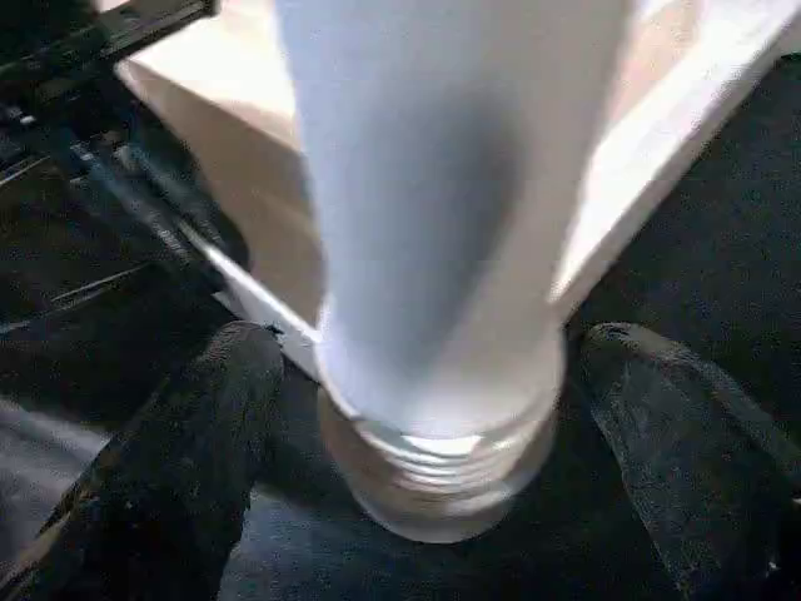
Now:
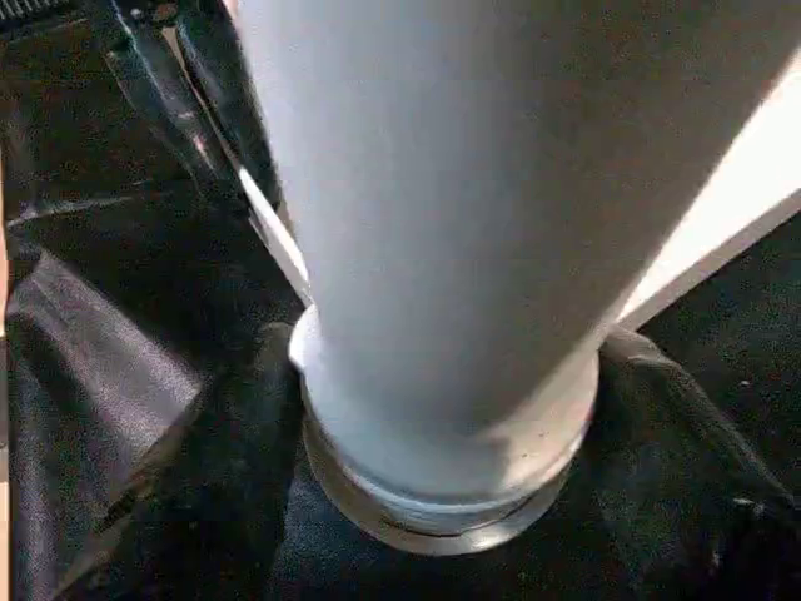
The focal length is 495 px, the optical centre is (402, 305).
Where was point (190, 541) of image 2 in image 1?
on the gripper
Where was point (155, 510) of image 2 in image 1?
on the gripper
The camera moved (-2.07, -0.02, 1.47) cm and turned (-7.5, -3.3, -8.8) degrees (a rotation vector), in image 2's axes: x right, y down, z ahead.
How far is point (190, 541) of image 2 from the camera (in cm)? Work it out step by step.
Same point in image 1: it moves with the camera, so can't triangulate
Estimated depth: about 5.7 cm
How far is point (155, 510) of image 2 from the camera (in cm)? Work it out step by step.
Same point in image 1: it moves with the camera, so can't triangulate
Estimated depth: about 5.7 cm
